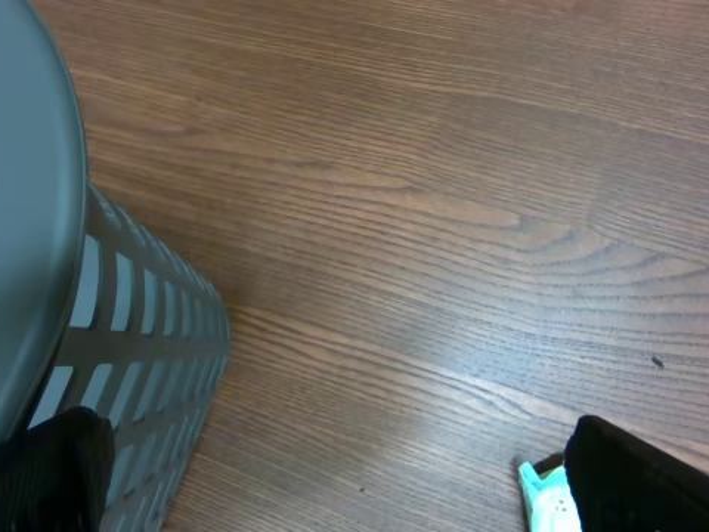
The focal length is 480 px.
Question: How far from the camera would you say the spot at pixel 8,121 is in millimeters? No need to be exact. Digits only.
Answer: 87

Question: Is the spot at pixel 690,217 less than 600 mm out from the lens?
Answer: Yes

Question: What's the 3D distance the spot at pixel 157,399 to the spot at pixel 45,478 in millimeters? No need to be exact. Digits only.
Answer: 133

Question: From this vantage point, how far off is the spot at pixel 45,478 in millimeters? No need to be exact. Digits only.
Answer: 76

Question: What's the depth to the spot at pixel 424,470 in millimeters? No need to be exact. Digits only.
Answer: 330

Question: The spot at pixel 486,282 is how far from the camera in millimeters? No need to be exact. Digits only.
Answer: 351

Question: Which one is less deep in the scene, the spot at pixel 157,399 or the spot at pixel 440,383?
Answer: spot at pixel 157,399

